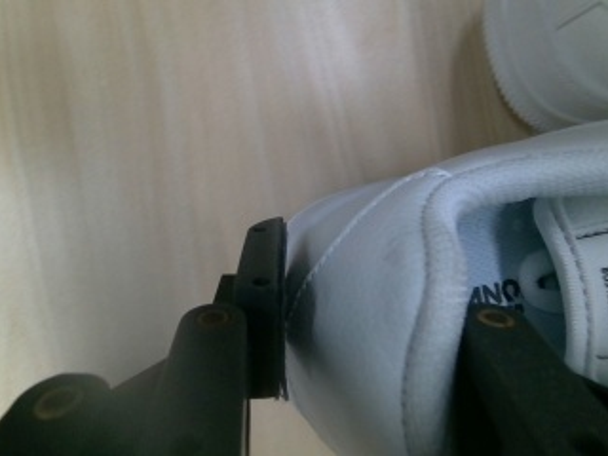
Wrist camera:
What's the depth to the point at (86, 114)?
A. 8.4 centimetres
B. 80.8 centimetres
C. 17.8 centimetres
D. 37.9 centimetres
C
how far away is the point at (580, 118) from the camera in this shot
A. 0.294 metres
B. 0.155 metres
B
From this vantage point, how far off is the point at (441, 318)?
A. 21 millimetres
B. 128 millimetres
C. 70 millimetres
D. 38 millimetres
C
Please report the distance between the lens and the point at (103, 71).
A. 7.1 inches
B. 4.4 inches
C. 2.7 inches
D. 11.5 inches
A
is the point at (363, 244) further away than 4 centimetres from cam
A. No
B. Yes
B
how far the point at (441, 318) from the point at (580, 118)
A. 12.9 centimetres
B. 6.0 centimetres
A
